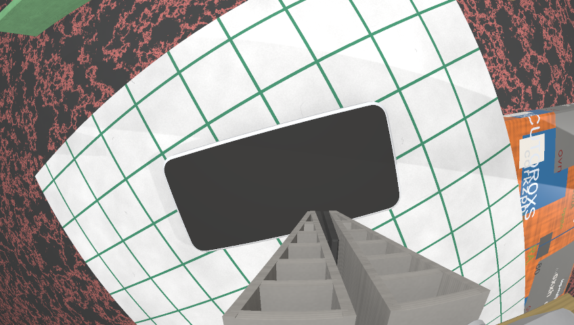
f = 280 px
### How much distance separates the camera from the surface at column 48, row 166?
18.6 centimeters

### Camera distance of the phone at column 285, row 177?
17.4 centimeters

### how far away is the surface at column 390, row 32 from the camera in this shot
15.9 centimeters

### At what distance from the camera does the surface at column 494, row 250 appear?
19.5 centimeters

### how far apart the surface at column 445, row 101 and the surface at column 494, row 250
15.0 centimeters

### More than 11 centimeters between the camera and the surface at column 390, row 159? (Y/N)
Y

